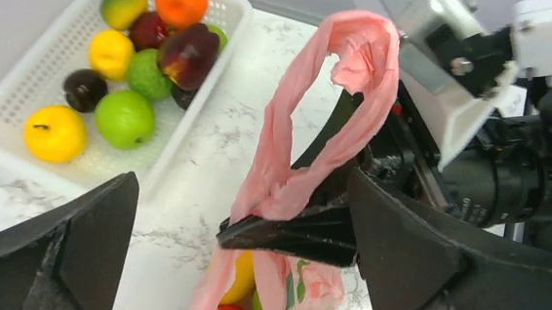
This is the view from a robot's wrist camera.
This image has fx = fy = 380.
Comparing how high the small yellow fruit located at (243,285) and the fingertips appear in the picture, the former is lower.
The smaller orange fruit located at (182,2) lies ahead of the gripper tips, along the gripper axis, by 39.1 centimeters.
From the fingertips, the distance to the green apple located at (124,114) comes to 38.2 centimeters.
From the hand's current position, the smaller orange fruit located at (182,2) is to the left.
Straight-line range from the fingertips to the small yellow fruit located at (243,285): 30.4 centimeters.
